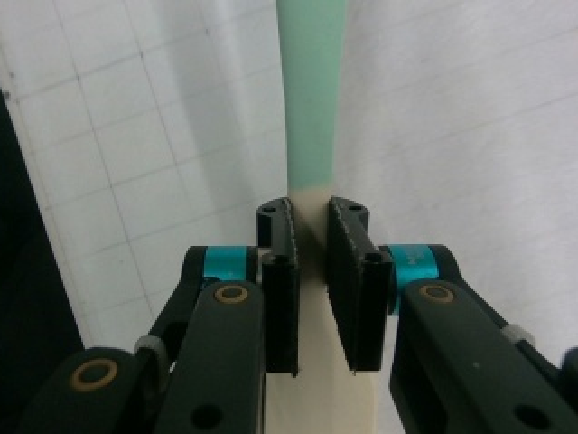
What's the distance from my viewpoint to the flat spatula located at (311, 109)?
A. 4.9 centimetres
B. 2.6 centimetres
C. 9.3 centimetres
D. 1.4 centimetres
C
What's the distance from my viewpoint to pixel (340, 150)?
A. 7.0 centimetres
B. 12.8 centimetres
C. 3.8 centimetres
B
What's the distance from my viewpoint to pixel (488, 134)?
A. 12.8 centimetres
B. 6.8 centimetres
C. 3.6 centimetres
A
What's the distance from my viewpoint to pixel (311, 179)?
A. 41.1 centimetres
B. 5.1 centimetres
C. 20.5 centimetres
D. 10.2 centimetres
D
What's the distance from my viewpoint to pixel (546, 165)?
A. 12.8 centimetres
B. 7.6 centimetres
A
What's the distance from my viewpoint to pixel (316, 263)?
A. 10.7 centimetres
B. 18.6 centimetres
A
